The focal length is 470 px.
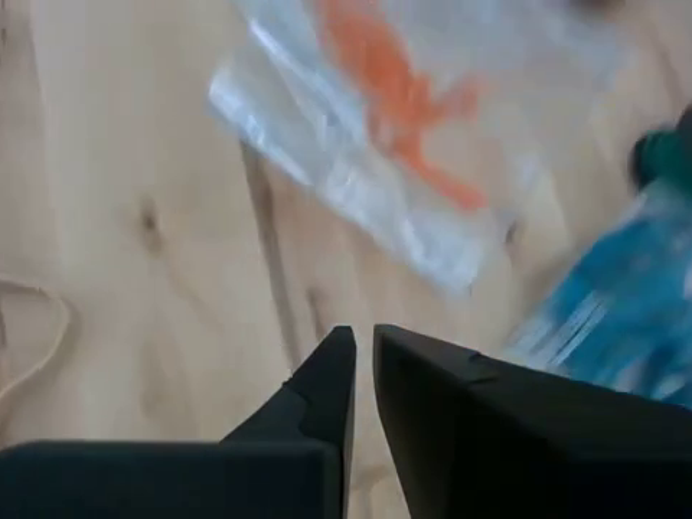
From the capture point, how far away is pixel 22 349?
0.19 metres

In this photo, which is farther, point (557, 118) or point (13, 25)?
point (557, 118)

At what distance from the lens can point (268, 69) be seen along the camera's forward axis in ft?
0.83

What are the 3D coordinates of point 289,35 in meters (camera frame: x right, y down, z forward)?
(-0.032, -0.126, 0.261)

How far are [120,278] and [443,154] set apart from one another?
0.18 metres

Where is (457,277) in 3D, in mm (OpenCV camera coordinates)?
(58, 9, 248)

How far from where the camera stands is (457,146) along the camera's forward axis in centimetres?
27.0

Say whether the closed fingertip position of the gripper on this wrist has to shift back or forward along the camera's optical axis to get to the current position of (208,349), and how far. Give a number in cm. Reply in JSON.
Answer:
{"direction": "forward", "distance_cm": 9.8}

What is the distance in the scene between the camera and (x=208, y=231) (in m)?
0.22

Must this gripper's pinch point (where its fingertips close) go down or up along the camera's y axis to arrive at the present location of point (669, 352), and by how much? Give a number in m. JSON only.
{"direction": "down", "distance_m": 0.024}

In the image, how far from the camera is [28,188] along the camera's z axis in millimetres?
204

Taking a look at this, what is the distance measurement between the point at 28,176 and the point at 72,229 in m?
0.03

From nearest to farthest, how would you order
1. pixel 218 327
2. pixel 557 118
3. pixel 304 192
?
pixel 218 327 < pixel 304 192 < pixel 557 118

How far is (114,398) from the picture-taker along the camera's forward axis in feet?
0.63

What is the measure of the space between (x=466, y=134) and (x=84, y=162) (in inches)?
8.05

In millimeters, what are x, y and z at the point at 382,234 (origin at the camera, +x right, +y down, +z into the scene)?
(19, -13, 244)

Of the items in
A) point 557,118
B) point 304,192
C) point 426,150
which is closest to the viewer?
point 304,192

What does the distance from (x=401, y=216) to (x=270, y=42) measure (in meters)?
0.12

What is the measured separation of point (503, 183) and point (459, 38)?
0.321ft

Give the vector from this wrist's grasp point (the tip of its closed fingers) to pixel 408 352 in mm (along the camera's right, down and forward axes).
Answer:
(7, -2, -23)

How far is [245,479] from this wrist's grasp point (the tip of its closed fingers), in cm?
7.6

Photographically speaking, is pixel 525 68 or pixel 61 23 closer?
pixel 61 23

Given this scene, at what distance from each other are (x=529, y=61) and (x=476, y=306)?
0.17 meters

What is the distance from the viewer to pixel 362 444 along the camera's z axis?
8.39 inches

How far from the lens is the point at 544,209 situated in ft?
0.90

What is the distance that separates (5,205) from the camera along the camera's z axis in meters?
0.20

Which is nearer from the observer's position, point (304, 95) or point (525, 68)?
point (304, 95)
